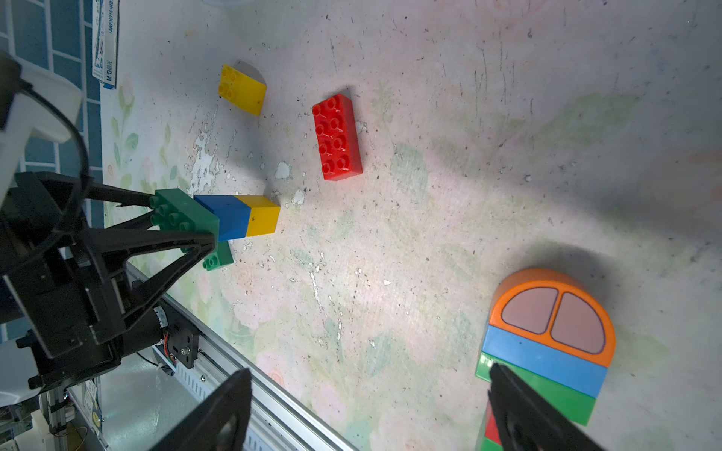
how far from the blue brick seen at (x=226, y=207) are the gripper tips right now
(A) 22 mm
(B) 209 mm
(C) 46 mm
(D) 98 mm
B
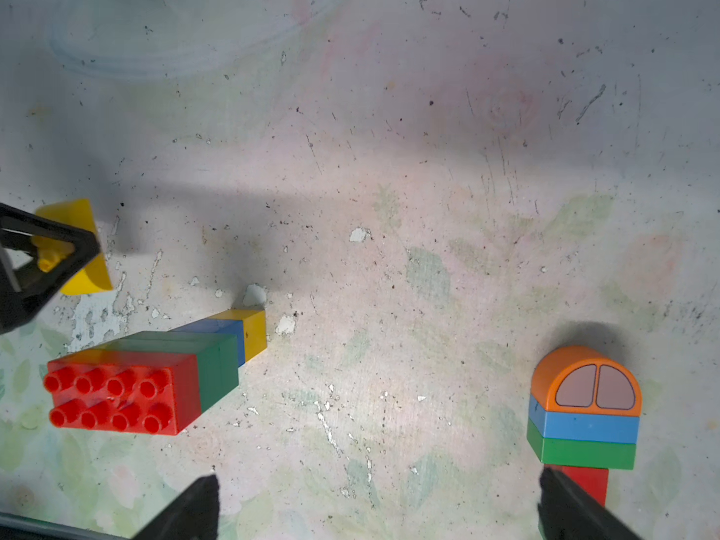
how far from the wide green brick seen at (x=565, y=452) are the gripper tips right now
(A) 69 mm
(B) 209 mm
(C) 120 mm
B
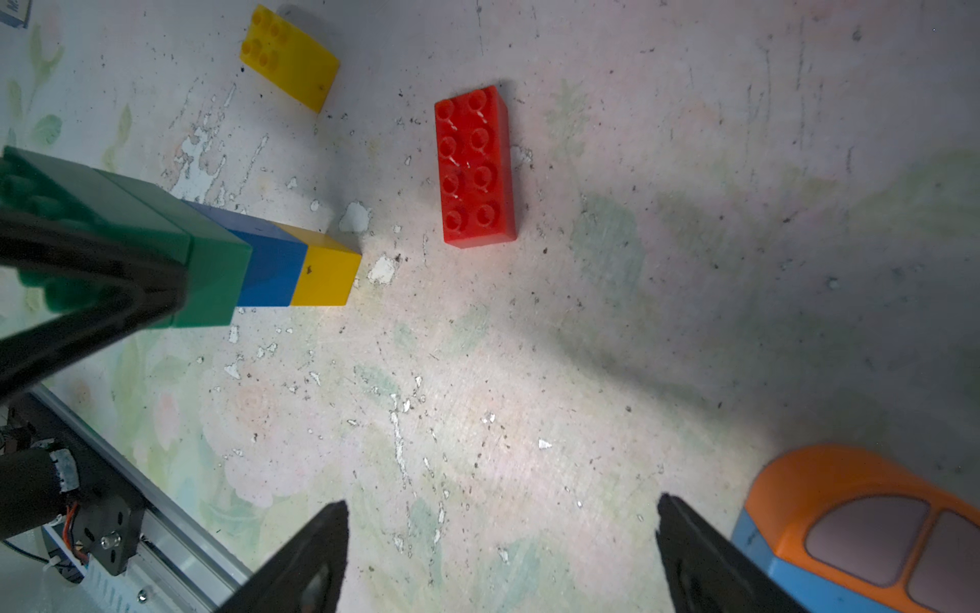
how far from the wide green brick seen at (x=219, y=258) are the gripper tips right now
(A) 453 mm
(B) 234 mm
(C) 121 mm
C
